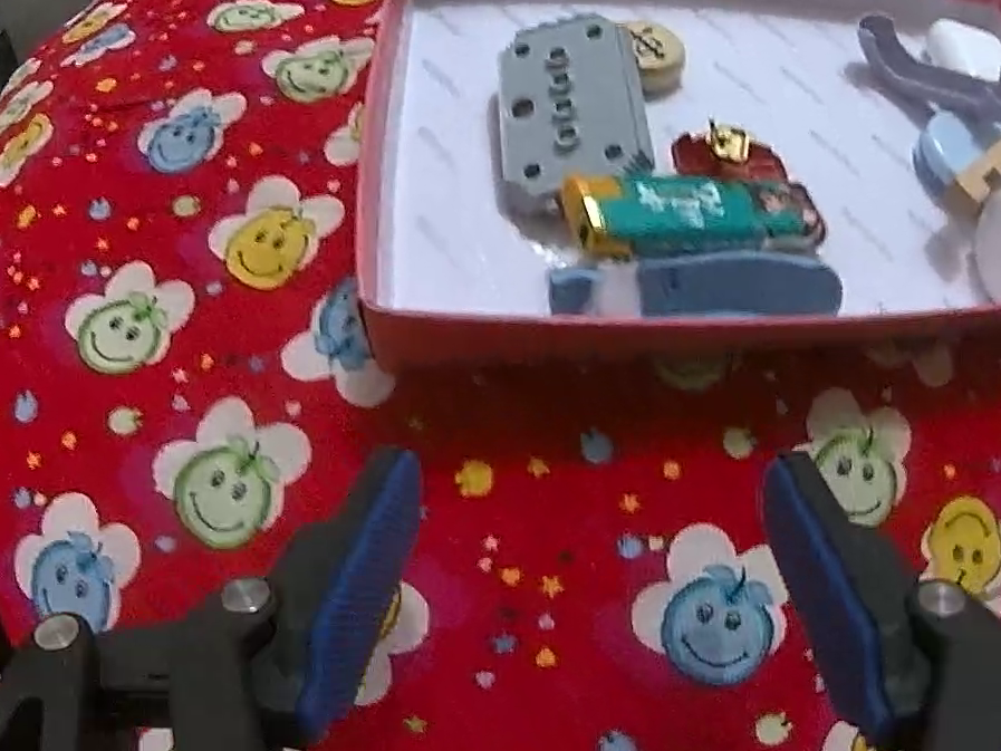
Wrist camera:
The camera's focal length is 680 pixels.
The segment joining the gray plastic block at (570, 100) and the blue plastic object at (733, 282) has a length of 69 millimetres.
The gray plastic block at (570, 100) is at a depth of 191 millimetres.
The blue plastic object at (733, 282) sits 178 millimetres from the camera.
